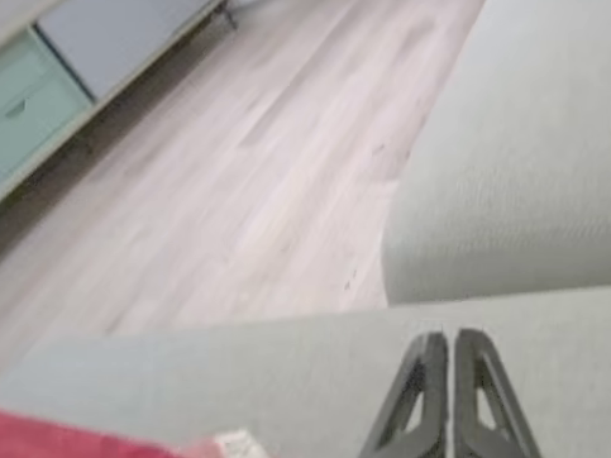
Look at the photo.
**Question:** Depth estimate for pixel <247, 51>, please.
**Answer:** 109.6 inches, roughly.

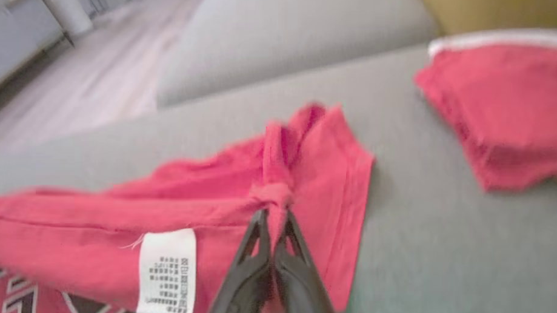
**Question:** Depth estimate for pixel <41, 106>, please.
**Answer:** 69.9 inches, roughly.

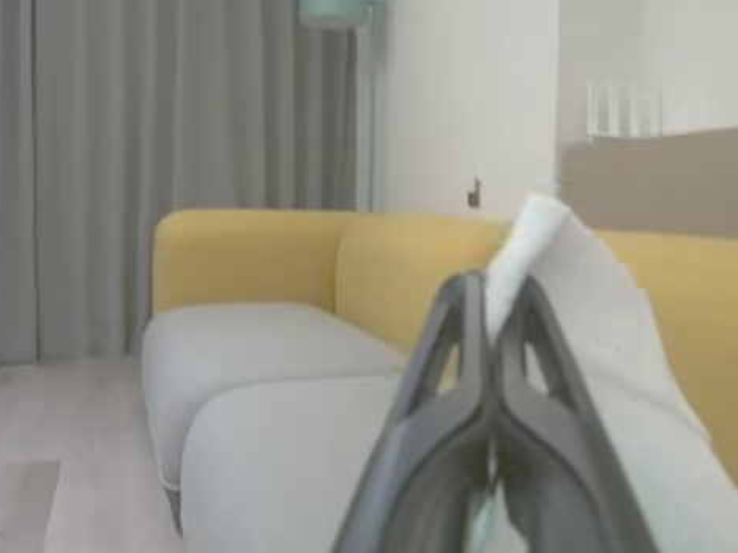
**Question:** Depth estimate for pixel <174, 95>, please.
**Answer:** 137.8 inches, roughly.

